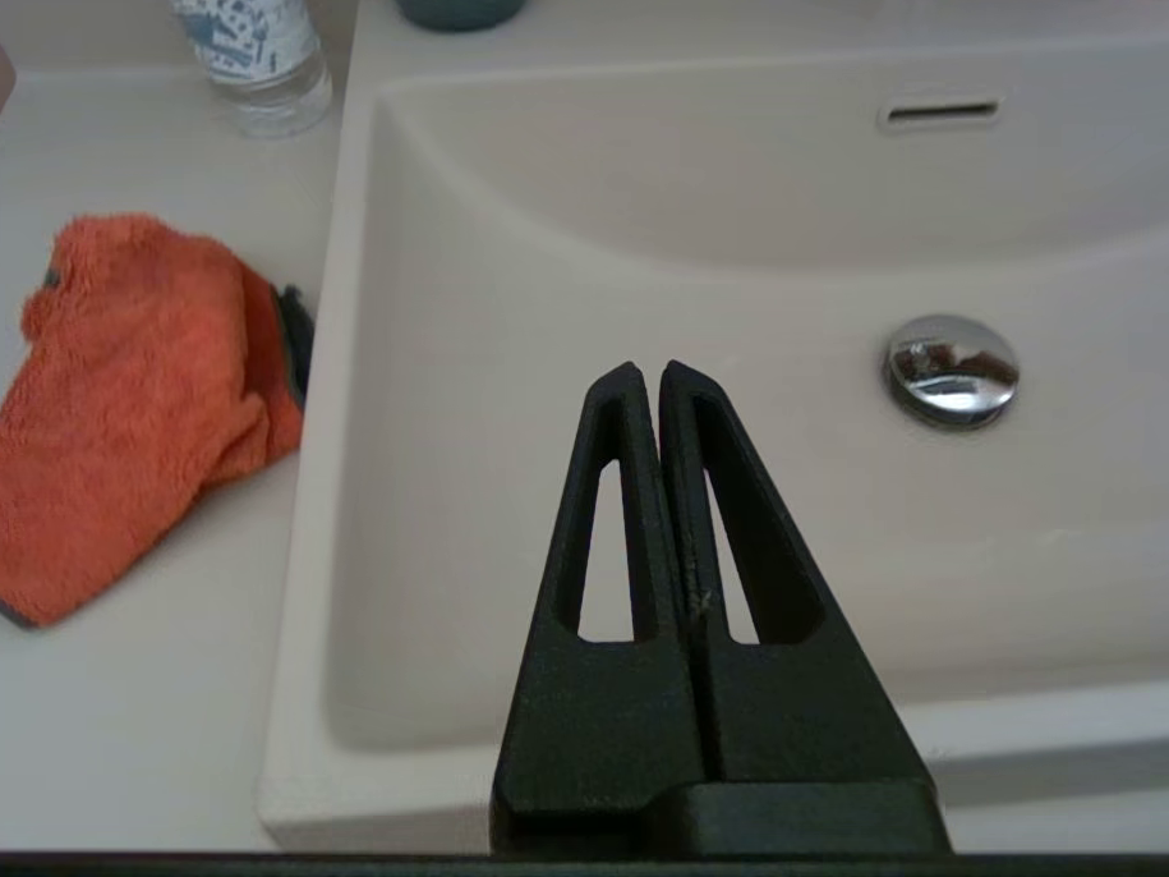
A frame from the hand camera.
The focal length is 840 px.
**The chrome drain plug from the orange-red towel, distance?**
The real-world distance between the chrome drain plug and the orange-red towel is approximately 0.388 metres.

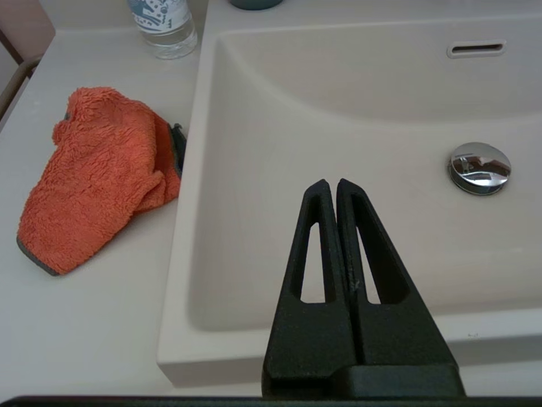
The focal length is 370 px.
**The orange-red towel from the basin, distance?**
The real-world distance between the orange-red towel and the basin is approximately 0.281 metres.

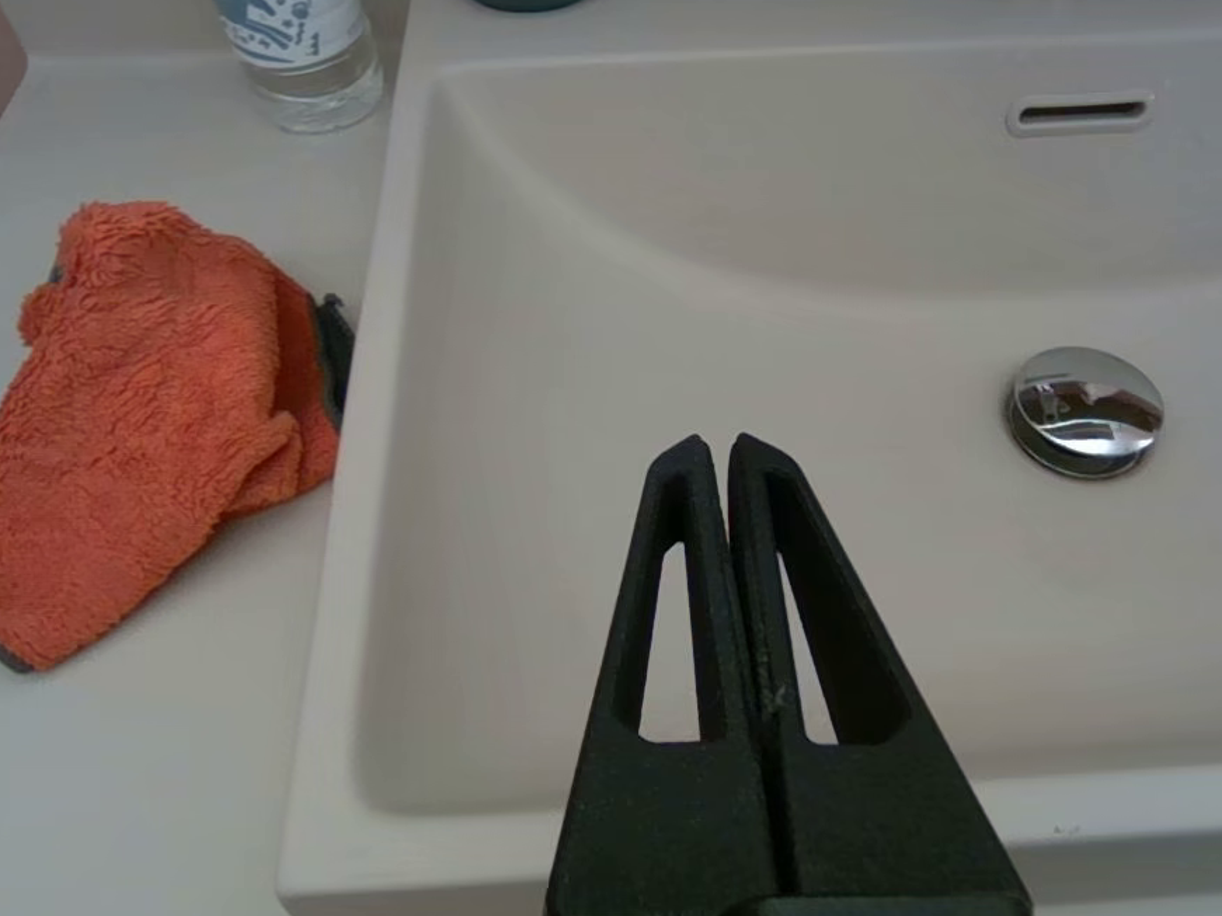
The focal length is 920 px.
**The chrome drain plug from the orange-red towel, distance?**
The real-world distance between the chrome drain plug and the orange-red towel is approximately 0.387 metres.

